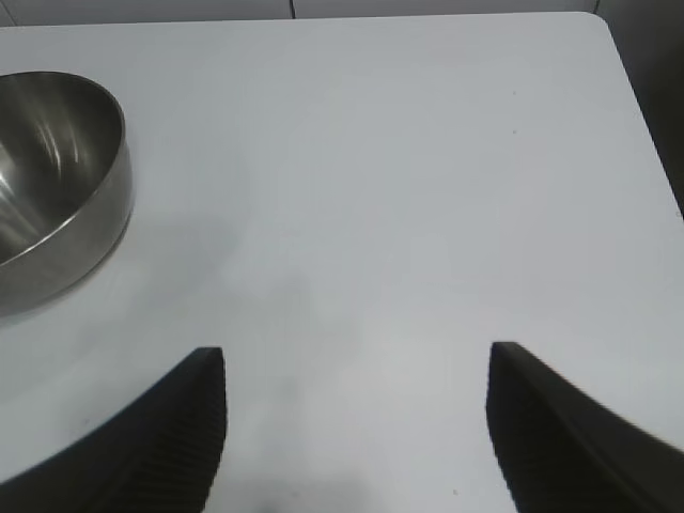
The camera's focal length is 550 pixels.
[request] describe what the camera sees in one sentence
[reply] A shiny metal bowl sits at the left edge of a mostly bare white table, with two dark gripper fingers poking in from the bottom.
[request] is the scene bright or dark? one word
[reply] Bright
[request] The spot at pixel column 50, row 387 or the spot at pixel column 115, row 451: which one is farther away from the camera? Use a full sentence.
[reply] Checking the spot at pixel column 50, row 387 against the spot at pixel column 115, row 451, the farther from the camera turns out to be the spot at pixel column 50, row 387.
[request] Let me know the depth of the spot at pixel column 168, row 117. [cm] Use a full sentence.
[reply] In camera coordinates, the spot at pixel column 168, row 117 has a depth of 52.6 cm.
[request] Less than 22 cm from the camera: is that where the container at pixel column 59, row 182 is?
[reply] No
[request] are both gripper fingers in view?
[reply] Yes, both are visible.
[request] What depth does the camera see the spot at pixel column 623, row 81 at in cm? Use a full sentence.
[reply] From where the picture was taken, the spot at pixel column 623, row 81 is about 54.5 cm away.
